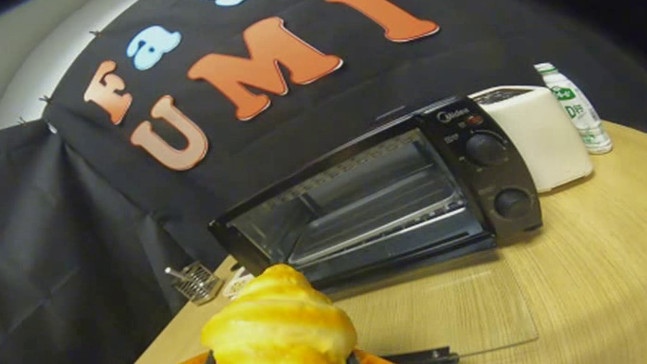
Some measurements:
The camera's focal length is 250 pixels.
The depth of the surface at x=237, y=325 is 3.7 in.
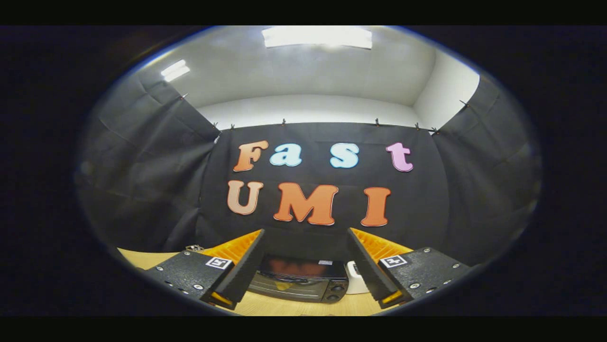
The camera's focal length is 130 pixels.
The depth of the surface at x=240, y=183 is 30.2 in.
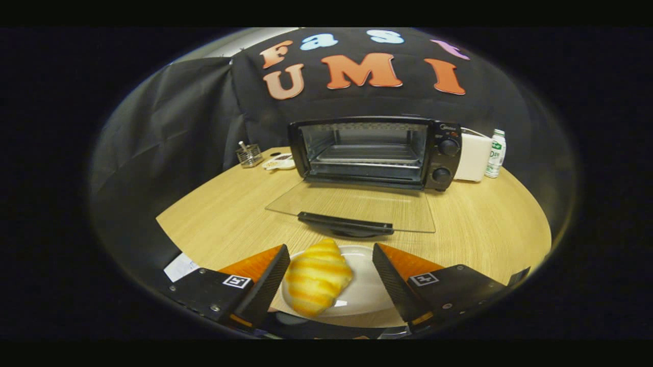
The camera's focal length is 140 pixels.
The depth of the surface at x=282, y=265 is 4.7 in.
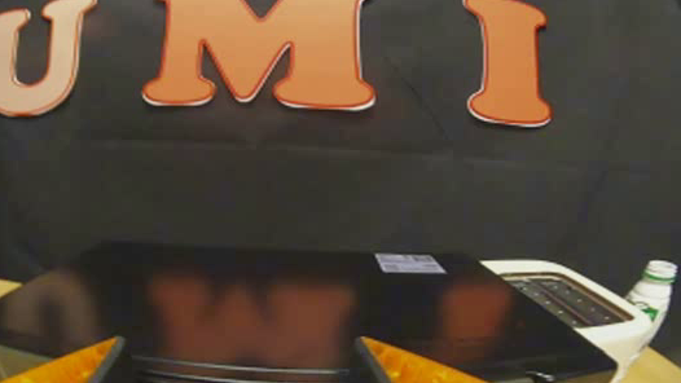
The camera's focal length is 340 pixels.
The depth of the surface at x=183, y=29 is 19.0 in.
